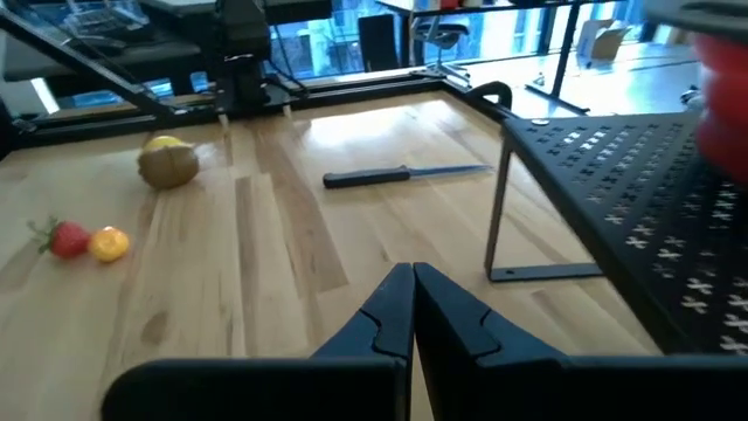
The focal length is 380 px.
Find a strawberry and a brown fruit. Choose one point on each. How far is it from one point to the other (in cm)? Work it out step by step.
Strawberry: at (63, 237), depth ≈ 34.8 cm
Brown fruit: at (167, 164), depth ≈ 44.8 cm
Gap across the image ≈ 9.1 cm
Depth gap = 44.8 - 34.8 = 10.0 cm
Total distance = sqrt(gap across the image^2 + depth gap^2) = sqrt(9.1^2 + 10.0^2) = 13.5 cm
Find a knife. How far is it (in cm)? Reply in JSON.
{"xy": [336, 180], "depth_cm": 45.3}
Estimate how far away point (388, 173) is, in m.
0.462
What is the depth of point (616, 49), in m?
4.037
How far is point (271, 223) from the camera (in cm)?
40.0
